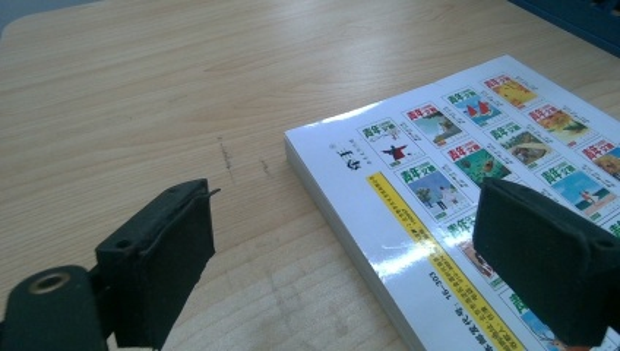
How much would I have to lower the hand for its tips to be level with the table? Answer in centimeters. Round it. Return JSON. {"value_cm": 6}
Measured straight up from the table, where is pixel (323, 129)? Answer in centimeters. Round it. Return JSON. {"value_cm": 2}
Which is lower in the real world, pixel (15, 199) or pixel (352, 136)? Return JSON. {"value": "pixel (15, 199)"}
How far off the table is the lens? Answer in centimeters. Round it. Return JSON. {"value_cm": 15}
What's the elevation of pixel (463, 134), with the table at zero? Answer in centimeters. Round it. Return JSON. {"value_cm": 2}
